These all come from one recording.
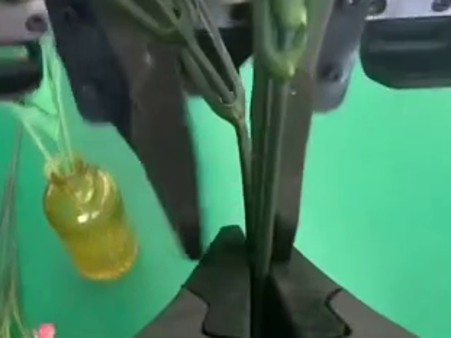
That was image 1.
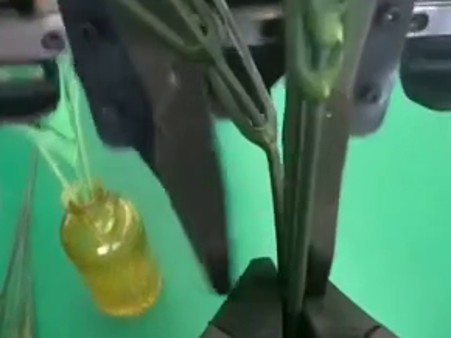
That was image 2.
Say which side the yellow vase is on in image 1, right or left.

Left

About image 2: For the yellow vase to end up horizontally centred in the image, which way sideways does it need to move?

Right

